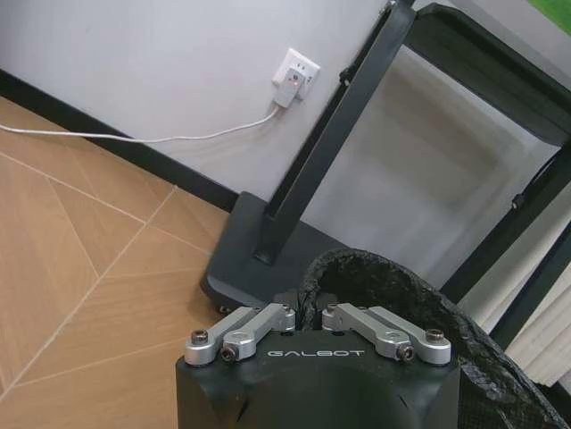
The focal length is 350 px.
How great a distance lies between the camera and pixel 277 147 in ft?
2.941

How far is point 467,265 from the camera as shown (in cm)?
90.1

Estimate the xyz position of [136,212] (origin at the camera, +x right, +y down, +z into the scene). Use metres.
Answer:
(-0.313, -0.019, 0.732)

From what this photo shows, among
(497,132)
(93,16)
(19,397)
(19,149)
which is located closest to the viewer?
(19,397)

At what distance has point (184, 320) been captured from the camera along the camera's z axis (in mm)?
556

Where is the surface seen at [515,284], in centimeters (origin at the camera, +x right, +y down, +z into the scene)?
(58.2, 16.0, 88.9)

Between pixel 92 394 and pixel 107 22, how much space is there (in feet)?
2.514

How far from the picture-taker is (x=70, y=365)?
0.403 metres

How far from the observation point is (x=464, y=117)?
87.0 cm

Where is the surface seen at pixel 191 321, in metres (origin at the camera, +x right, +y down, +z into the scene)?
(-0.152, 0.160, 0.563)

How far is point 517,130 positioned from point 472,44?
45.9cm

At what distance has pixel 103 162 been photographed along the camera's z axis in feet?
2.725

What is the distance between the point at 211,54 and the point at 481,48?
555 mm

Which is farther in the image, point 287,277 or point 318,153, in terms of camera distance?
point 287,277

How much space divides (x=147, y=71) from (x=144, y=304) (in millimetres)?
565

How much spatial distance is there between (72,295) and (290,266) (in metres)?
0.372

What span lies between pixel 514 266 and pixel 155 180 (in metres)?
0.942

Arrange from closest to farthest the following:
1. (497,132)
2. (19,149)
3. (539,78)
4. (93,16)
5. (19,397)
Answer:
(19,397), (539,78), (19,149), (93,16), (497,132)

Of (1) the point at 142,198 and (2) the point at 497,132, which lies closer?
(1) the point at 142,198

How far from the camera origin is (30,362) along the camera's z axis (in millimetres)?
384

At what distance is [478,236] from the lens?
3.302 feet

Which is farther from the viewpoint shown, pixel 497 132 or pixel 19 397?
pixel 497 132

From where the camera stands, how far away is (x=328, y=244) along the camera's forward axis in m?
0.910
